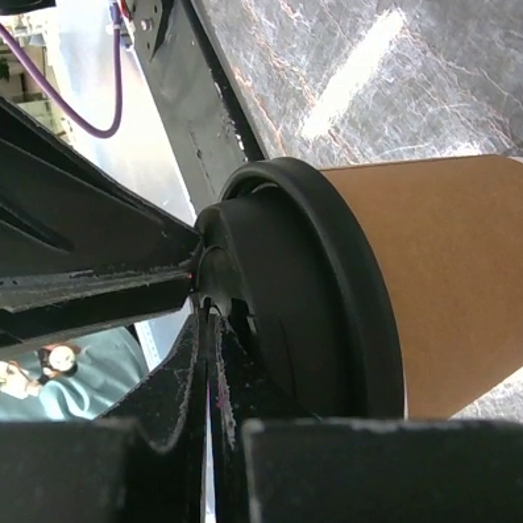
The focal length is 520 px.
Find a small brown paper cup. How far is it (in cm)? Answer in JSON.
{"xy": [490, 245], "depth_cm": 12.3}
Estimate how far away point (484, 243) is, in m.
0.12
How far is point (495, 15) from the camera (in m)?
0.16
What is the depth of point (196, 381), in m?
0.10
